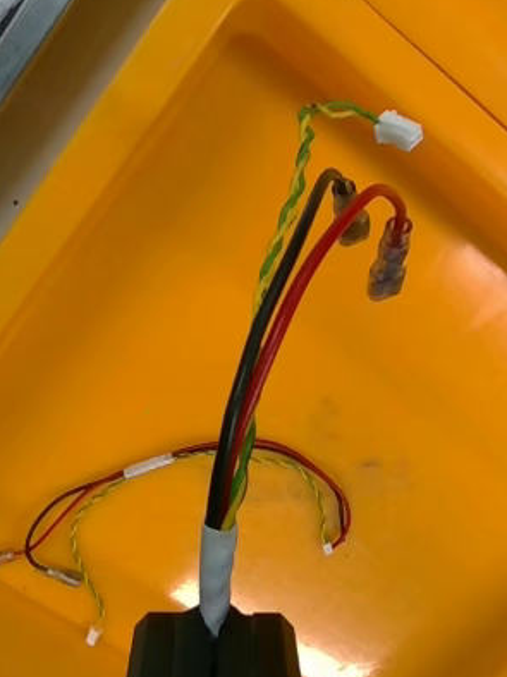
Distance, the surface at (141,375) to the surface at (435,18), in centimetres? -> 18
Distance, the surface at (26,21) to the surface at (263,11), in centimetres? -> 8
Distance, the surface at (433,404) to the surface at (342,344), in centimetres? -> 5
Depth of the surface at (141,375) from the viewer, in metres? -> 0.29
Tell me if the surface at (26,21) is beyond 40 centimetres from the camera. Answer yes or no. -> no
